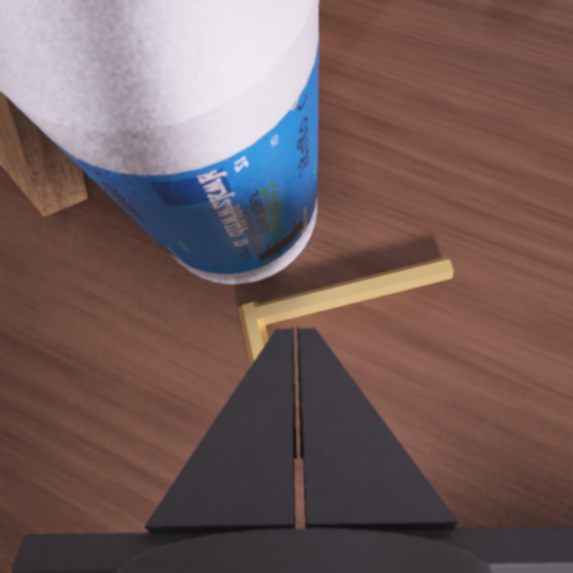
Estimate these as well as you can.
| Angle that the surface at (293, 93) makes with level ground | 90 degrees |
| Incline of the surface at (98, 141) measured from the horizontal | 90 degrees |
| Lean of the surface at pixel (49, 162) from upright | 0 degrees |
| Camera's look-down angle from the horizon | 75 degrees |
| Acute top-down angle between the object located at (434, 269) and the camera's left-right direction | 13 degrees |
